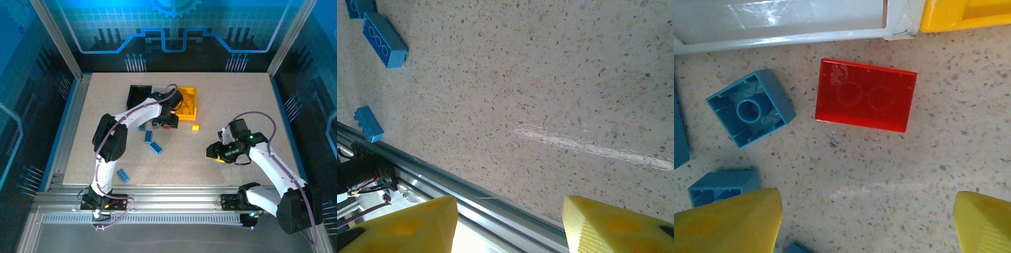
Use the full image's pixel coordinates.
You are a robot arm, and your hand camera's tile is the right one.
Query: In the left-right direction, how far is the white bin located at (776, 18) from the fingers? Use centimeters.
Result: 3.8cm to the left
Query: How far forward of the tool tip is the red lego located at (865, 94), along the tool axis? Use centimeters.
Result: 4.9cm
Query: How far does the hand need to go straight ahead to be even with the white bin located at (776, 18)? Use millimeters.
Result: 39mm
